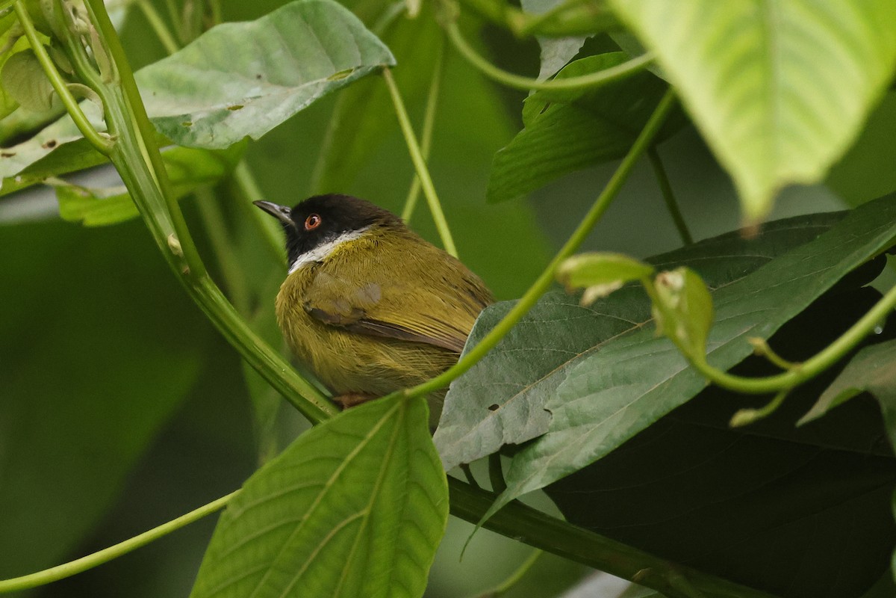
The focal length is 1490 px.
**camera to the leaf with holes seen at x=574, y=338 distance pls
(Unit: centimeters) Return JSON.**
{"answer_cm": 51.3}

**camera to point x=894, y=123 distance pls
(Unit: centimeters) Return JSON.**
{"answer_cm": 60.9}

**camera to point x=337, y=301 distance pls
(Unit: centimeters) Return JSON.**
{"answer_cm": 70.4}

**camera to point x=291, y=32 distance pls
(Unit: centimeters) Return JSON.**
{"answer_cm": 58.8}

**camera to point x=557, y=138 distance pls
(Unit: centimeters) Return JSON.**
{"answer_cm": 56.5}

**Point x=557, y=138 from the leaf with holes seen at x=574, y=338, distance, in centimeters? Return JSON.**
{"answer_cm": 9.1}

